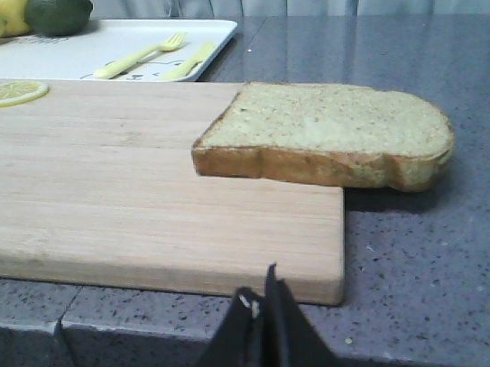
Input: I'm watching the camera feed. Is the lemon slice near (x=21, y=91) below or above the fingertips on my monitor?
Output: above
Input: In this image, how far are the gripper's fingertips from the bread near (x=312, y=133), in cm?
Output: 16.0
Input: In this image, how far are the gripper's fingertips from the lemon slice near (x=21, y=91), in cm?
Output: 35.5
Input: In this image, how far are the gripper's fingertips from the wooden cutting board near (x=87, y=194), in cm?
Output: 16.3
